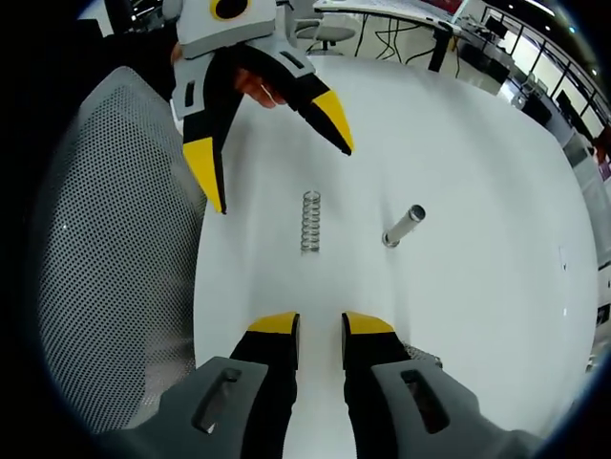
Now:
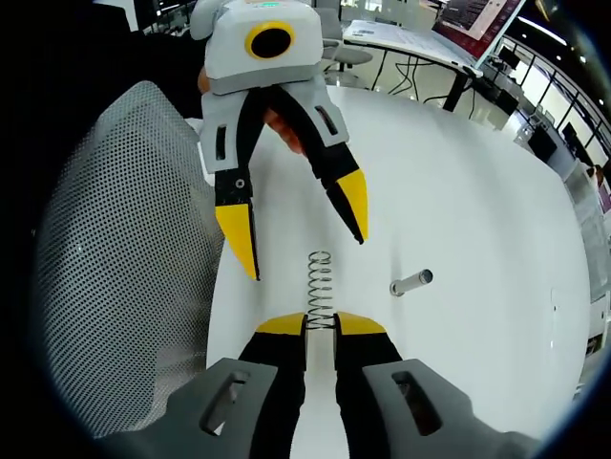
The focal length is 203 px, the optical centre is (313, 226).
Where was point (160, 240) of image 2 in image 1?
[141, 212]
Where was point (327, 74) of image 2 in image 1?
[311, 52]
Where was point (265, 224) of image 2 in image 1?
[246, 185]
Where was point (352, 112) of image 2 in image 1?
[333, 76]
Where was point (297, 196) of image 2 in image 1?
[277, 154]
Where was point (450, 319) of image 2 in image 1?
[455, 273]
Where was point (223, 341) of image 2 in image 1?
[209, 312]
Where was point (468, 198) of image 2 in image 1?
[460, 148]
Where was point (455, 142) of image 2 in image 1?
[442, 97]
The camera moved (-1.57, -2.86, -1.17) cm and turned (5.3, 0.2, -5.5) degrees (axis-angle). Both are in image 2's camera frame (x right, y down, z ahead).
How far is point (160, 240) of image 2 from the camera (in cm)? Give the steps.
Match in image 1: (141, 212)
Lens distortion: too large to triangulate
Depth by eye: about 15.0 cm
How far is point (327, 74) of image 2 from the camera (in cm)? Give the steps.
Match in image 1: (311, 52)
Lens distortion: too large to triangulate
Depth by eye: about 184.9 cm
